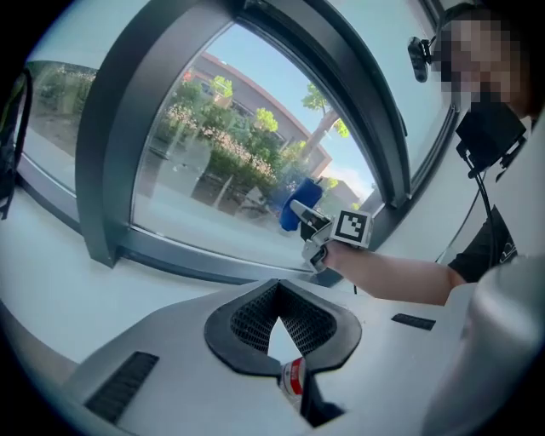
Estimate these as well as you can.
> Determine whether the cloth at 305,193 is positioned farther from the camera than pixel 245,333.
Yes
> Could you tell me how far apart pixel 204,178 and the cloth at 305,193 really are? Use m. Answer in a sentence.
The distance separating pixel 204,178 and the cloth at 305,193 is roughly 0.261 metres.
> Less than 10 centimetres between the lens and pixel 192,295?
No
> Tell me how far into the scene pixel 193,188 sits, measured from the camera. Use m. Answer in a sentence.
Looking through the camera, pixel 193,188 is about 0.304 metres away.
